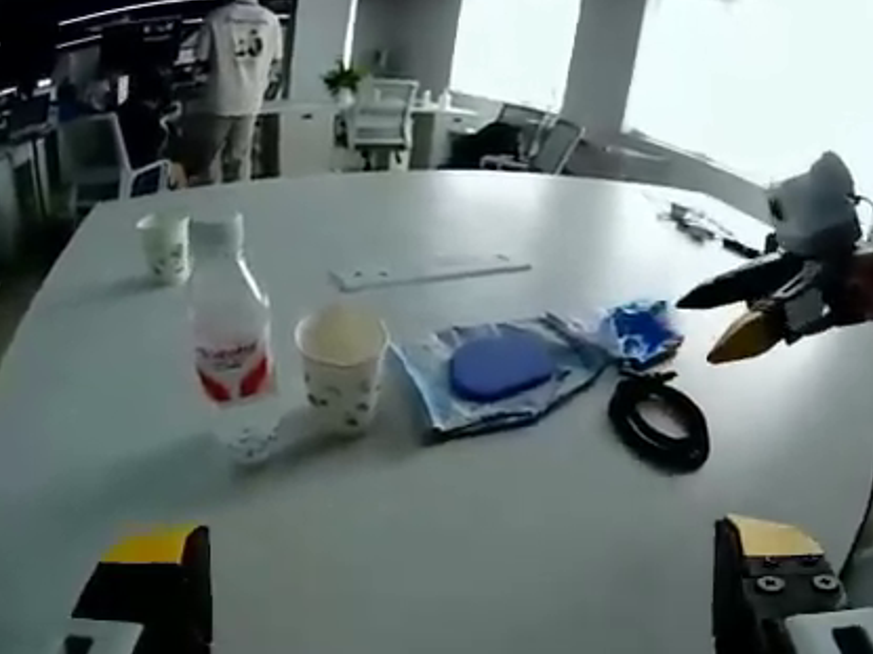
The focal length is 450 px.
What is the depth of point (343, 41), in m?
4.702
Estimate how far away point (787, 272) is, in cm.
28.4
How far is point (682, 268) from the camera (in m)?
0.792
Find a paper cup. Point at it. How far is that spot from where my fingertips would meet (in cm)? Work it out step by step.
Where the fingertips would meet: pixel (439, 512), depth ≈ 12.4 cm
Paper cup: pixel (341, 341), depth ≈ 33.2 cm
Forward = object depth − fingertip depth = 33.2 − 12.4 = 20.8 cm
Right of the fingertips ≈ -7.8 cm
Down from the fingertips ≈ -5.0 cm
Distance = √(forward² + right² + down²) = √(20.8² + (-7.8)² + (-5.0)²) = 22.8 cm
